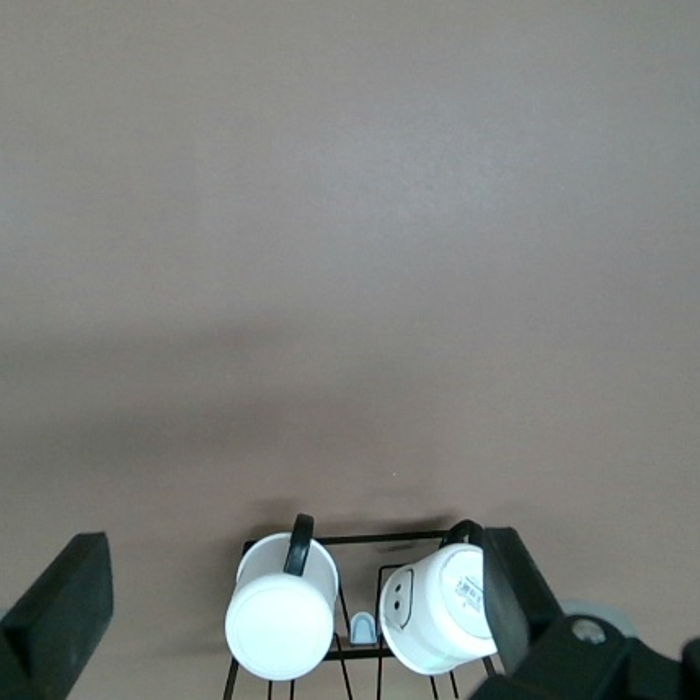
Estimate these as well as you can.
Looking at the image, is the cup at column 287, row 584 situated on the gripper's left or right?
left
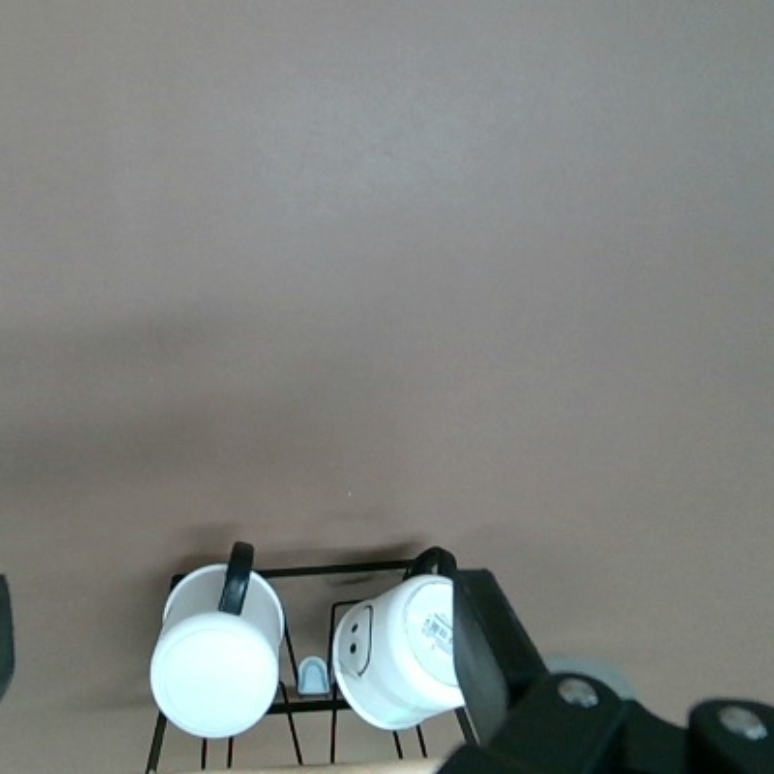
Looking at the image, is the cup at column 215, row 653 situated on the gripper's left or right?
left
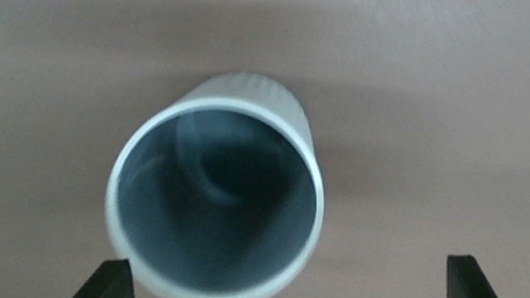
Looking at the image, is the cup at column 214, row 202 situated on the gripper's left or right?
left
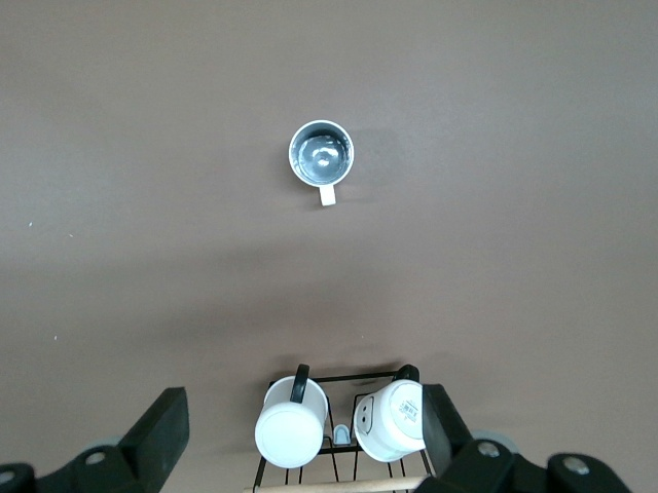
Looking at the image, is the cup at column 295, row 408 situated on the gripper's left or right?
left
